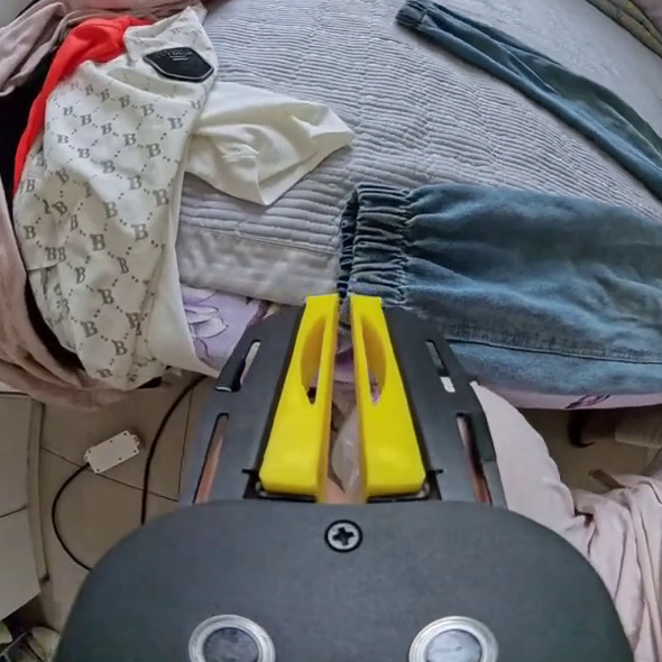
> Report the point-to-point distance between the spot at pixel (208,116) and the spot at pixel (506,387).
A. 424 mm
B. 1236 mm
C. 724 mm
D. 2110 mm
A.
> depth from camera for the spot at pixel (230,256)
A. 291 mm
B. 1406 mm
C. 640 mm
A.
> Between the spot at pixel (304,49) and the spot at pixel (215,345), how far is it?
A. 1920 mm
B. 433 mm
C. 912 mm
B.
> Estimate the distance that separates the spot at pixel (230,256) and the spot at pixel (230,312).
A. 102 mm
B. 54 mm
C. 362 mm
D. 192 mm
B.
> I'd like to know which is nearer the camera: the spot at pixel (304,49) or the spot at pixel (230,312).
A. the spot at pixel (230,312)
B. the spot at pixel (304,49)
A.
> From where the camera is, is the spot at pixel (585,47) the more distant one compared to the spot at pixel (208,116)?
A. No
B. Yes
B.
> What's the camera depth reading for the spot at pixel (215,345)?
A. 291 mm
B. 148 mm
A.
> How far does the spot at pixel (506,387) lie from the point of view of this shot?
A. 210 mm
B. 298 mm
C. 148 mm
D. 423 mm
B.
